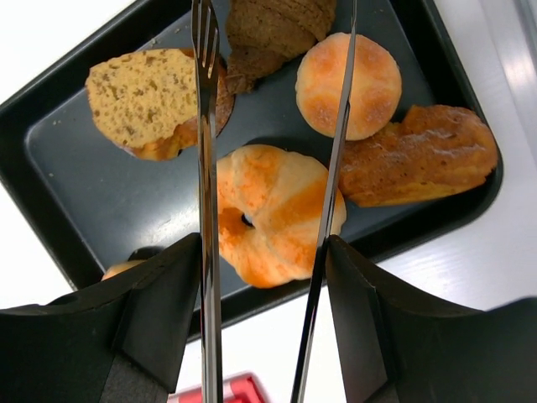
Would pushing the round bun toward the dark croissant send it rightward in this image?
no
To help a person at the camera spot the dark croissant, should I tell them it's right or left of the long pastry?
left
If someone said the camera shows the long pastry on the gripper's right, would you agree or disagree?
agree
